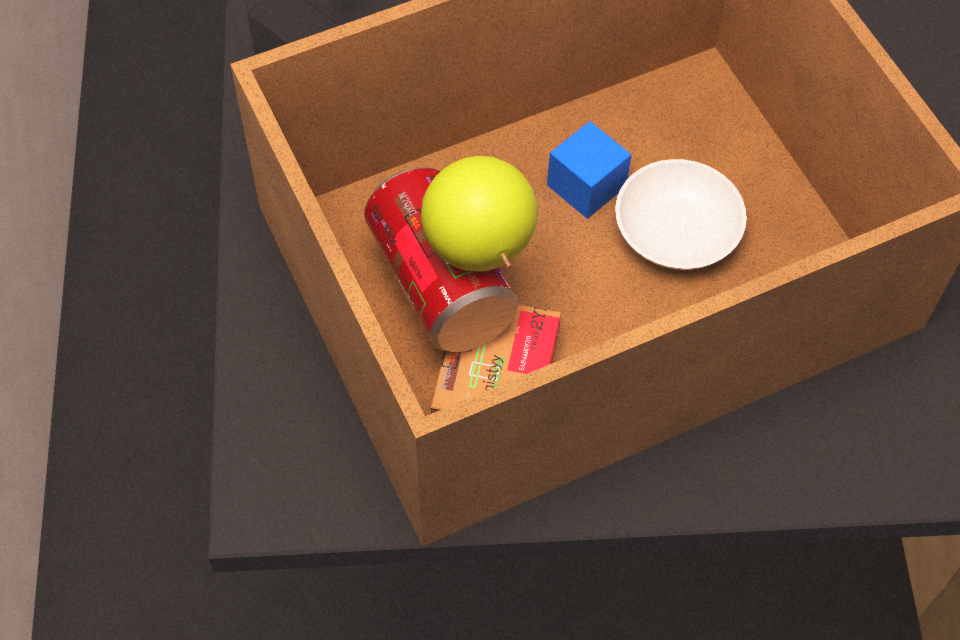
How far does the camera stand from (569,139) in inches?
44.43

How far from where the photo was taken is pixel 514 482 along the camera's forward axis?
99.6 cm

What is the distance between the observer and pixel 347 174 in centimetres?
114.7

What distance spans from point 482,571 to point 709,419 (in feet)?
2.764

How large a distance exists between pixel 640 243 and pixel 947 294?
229 millimetres

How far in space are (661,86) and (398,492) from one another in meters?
0.405

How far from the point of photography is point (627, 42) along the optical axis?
45.98 inches

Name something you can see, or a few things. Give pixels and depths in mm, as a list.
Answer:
- bowl (680, 214): 1143 mm
- can (430, 280): 1017 mm

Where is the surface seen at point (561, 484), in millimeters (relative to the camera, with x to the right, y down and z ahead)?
(56, 112, 1039)

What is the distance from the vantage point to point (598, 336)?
109.5 cm

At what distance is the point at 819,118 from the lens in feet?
3.647

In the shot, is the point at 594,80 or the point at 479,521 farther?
the point at 594,80

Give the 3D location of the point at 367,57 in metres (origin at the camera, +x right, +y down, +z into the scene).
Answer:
(-0.077, -0.180, 1.043)

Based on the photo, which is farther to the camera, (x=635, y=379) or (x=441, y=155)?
(x=441, y=155)

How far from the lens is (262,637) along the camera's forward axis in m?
1.812

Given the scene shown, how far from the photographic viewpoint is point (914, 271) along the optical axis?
1004 mm

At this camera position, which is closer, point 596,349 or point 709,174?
point 596,349

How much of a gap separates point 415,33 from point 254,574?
98.0cm
